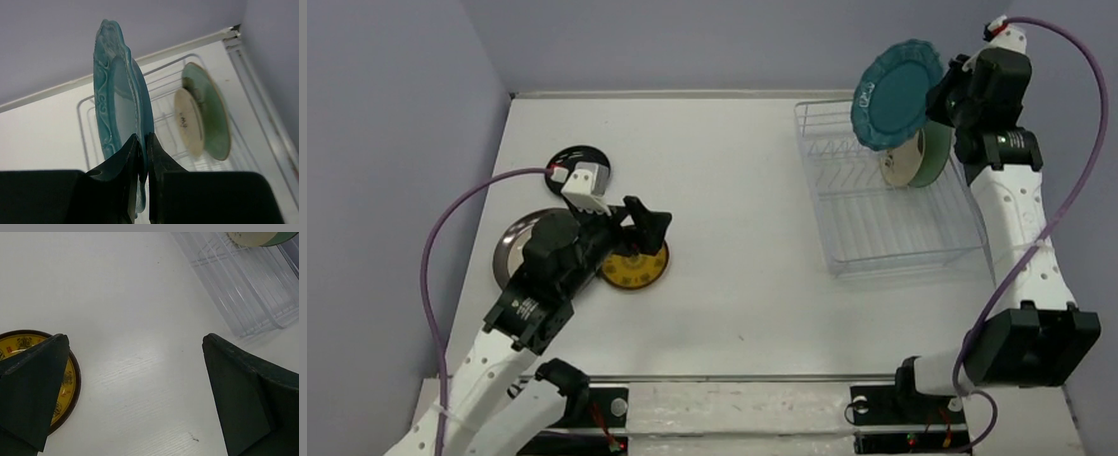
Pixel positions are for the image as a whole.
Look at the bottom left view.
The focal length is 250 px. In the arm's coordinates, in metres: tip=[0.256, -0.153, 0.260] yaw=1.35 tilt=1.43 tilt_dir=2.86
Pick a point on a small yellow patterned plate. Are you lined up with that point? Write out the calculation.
Small yellow patterned plate: pixel (12, 348)
Going straight down, the gripper lands at: (79, 403)
Offset right in the image ≈ -0.102 m
Offset up in the image ≈ 0.065 m
Image right, in the arm's axes = (cos(yaw), sin(yaw)) = (cos(1.35), sin(1.35)) = (0.219, 0.976)
Image up, in the arm's axes = (-sin(yaw), cos(yaw)) = (-0.976, 0.219)
Move = offset right * image right + offset up * image up = -0.102 * (0.219, 0.976) + 0.065 * (-0.976, 0.219) = (-0.086, -0.085) m
Goal = tip + move = (0.256, -0.153) + (-0.086, -0.085) = (0.170, -0.238) m
Distance to move = sqrt((-0.086)^2 + (-0.085)^2) = 0.121 m
Lined up (within 0.02 m)? 0.121 >= 0.02, so no
